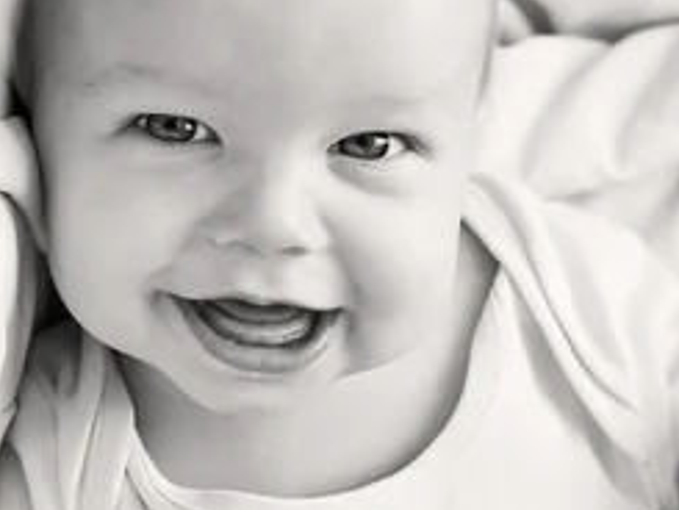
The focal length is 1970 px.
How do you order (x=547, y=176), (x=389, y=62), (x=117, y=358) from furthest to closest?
(x=547, y=176) > (x=117, y=358) > (x=389, y=62)

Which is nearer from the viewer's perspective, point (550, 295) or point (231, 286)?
point (231, 286)

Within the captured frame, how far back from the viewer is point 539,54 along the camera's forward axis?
0.96 m

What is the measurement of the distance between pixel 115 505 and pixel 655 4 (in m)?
0.43

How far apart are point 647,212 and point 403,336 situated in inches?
10.7

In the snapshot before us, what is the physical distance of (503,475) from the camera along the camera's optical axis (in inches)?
29.3

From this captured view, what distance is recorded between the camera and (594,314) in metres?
0.78

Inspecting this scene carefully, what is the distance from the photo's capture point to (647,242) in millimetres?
909

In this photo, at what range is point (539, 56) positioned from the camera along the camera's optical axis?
954 mm

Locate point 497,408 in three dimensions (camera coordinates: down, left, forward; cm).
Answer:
(6, -6, 75)

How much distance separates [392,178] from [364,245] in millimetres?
24

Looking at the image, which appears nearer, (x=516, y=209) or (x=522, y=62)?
(x=516, y=209)

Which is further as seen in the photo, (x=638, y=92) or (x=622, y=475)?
(x=638, y=92)

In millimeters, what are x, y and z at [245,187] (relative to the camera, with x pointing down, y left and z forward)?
(-22, 30, 627)

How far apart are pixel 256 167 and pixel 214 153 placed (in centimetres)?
2

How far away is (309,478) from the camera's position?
29.0 inches

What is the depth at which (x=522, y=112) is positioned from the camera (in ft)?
3.04

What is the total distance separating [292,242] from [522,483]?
174mm

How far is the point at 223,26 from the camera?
0.61 metres

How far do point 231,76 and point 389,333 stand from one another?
0.11m

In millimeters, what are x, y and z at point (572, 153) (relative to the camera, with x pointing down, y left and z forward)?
(-47, -108, 908)

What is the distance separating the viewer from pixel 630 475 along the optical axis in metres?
0.77

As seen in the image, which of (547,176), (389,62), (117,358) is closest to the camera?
(389,62)
